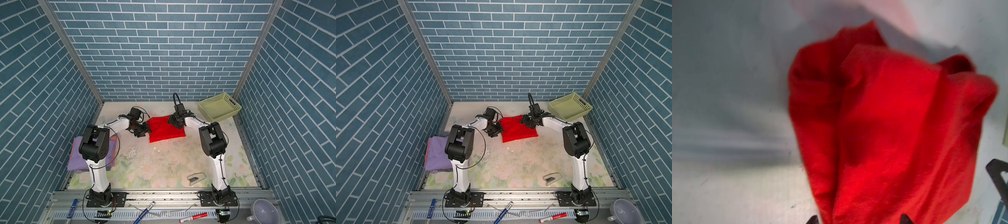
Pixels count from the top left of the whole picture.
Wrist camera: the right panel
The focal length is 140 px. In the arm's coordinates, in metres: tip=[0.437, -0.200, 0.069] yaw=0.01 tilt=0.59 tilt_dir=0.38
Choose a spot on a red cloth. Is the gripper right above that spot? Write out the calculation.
Red cloth: pixel (891, 131)
Going straight down, the gripper lands at: (838, 183)
Gap right in the image ≈ 0.047 m
Gap up in the image ≈ 0.040 m
Image right, in the arm's axes = (cos(yaw), sin(yaw)) = (cos(0.01), sin(0.01)) = (1.000, 0.010)
Image up, in the arm's axes = (-sin(yaw), cos(yaw)) = (-0.010, 1.000)
Move = gap right × image right + gap up × image up = 0.047 × (1.000, 0.010) + 0.040 × (-0.010, 1.000) = (0.047, 0.040) m
Goal = tip + move = (0.437, -0.200) + (0.047, 0.040) = (0.484, -0.160) m
Distance to move = √(0.047² + 0.040²) = 0.062 m
Lined up (within 0.02 m)? 0.062 ≥ 0.02, so no
